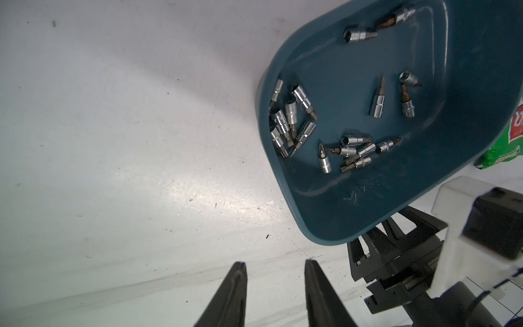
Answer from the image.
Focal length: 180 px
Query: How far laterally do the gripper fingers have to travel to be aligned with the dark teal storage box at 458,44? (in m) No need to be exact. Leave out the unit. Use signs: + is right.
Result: 0.20
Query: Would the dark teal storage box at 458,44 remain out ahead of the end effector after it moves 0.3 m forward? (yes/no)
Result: No.
